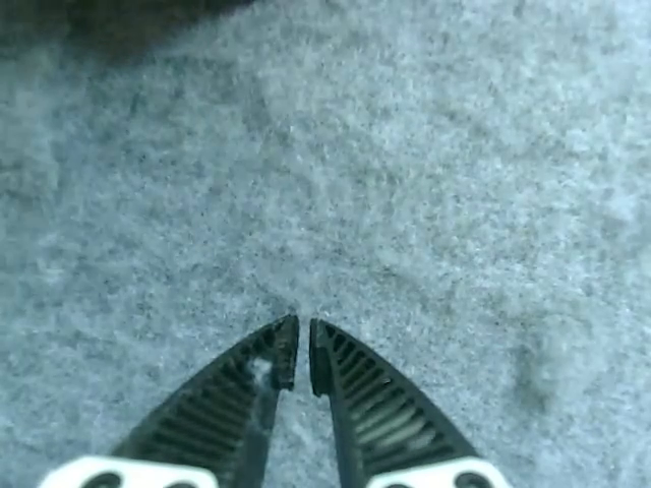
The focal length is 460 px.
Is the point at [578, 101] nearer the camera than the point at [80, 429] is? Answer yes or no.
No
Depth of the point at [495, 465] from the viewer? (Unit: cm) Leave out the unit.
13.2
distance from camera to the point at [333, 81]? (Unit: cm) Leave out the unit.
14.4
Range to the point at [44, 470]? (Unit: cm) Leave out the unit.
12.3
